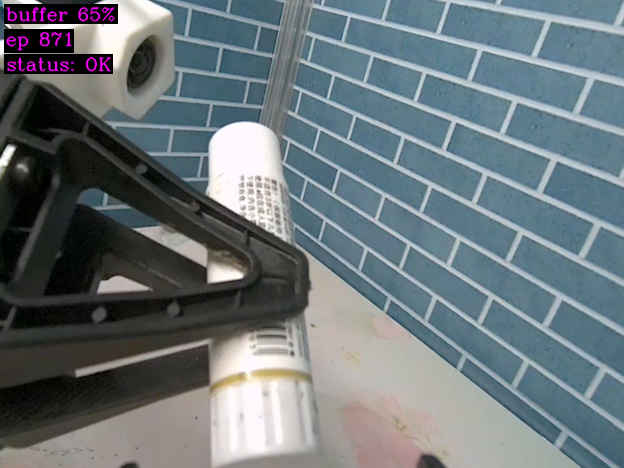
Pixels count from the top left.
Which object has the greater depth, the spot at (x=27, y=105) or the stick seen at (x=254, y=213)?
the stick seen at (x=254, y=213)
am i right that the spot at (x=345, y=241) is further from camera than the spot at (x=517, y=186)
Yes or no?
yes
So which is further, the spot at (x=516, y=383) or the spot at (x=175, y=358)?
the spot at (x=516, y=383)
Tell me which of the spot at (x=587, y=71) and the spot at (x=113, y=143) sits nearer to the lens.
the spot at (x=113, y=143)
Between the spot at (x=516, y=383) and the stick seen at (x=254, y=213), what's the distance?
around 53.6 cm
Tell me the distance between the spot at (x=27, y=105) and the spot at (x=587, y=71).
around 53.4 cm
